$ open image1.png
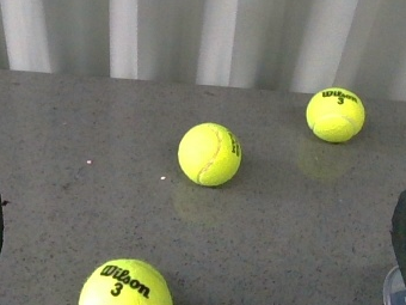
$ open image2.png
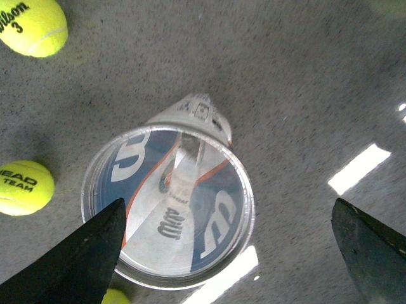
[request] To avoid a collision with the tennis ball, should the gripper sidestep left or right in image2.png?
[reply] Right
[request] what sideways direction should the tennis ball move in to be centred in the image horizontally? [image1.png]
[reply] Right
